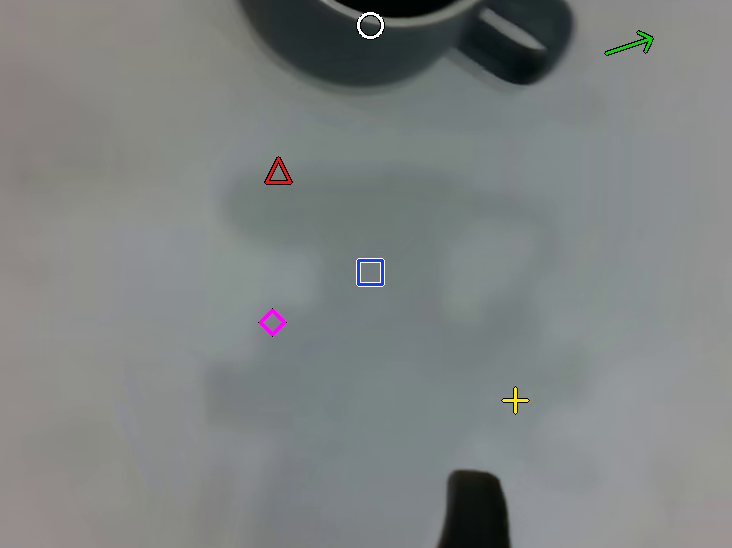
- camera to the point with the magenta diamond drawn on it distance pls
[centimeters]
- 34.4 centimetres
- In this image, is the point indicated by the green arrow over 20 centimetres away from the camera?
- Yes
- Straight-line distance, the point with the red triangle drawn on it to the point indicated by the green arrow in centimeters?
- 17.3 centimetres
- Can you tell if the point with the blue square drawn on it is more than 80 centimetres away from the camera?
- No
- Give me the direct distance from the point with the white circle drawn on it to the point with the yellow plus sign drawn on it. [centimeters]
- 18.0 centimetres
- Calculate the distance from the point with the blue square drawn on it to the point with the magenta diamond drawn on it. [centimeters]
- 4.5 centimetres
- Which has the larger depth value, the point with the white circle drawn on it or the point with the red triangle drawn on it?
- The point with the red triangle drawn on it
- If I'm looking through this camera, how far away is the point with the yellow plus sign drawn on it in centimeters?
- 36.6 centimetres
